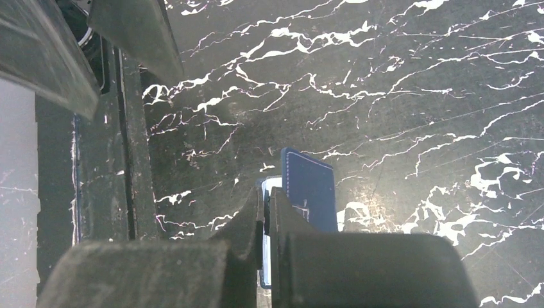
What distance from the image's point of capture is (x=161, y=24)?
17.9cm

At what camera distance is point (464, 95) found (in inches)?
10.36

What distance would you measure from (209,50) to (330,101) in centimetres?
16.2

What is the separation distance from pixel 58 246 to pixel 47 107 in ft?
0.613

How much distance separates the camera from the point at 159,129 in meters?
0.327

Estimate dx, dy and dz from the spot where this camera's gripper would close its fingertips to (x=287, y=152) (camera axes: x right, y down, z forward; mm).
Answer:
(18, -21, 48)

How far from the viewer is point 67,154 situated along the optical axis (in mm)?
345

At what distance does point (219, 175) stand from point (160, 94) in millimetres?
133

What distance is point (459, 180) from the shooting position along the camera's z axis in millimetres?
247

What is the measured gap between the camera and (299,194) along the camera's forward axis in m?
0.196

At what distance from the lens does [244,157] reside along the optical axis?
11.63 inches

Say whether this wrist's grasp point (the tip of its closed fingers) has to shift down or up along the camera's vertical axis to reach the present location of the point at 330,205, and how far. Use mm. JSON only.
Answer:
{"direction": "down", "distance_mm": 23}

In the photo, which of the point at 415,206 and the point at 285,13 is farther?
the point at 285,13

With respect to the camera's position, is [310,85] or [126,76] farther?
[126,76]

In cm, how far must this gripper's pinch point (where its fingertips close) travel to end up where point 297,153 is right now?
6.6

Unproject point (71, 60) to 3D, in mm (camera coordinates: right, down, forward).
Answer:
(-86, -41, 117)

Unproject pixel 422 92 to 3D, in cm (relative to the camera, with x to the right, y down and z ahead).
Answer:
(14.8, -6.4, 27.2)

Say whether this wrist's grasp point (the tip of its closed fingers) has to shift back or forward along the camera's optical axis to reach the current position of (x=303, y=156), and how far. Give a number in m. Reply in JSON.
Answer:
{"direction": "forward", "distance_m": 0.063}

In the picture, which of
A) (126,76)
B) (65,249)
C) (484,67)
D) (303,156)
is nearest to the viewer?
(303,156)

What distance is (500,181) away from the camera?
24.0cm

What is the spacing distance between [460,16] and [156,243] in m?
0.358

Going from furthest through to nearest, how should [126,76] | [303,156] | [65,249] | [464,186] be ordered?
[126,76] → [65,249] → [464,186] → [303,156]

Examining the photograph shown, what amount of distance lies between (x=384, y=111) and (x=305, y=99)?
0.266 feet

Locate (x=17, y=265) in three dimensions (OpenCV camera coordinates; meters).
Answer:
(-0.298, 0.127, 0.322)

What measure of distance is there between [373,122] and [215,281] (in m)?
0.271

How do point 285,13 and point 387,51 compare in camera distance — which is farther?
point 285,13

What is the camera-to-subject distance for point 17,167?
35.8 centimetres
